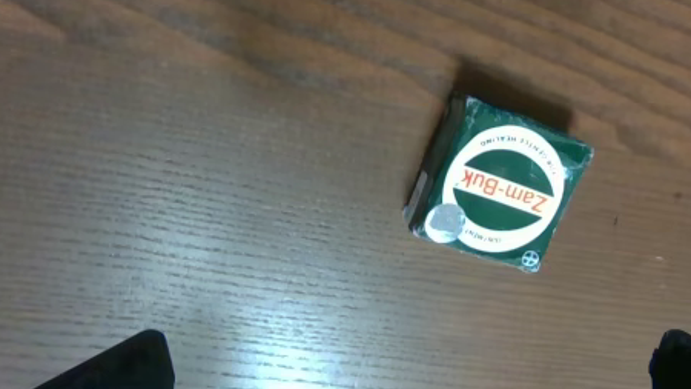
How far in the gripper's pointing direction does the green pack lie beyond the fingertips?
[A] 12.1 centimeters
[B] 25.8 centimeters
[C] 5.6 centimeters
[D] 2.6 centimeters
A
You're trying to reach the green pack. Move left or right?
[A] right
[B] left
A
